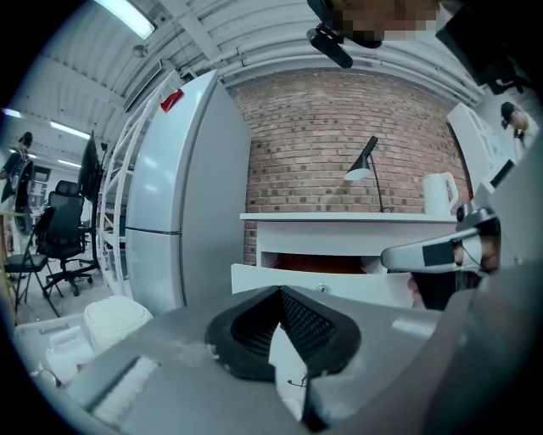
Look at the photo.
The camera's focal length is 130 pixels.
Question: how far away is pixel (368,211) from pixel (330,288)
Report lengths in cm.
Answer: Straight line: 75.4cm.

Question: Pixel (237,246) is how far from pixel (316,198)? Report lengths in cm.
Answer: My estimate is 57.8cm.

Question: Pixel (237,246) is it farther from camera than pixel (330,288)? Yes or no?
Answer: yes

Question: how far pixel (193,135) from pixel (360,138)
Report lengths in cm.
Answer: Just about 101.0cm.

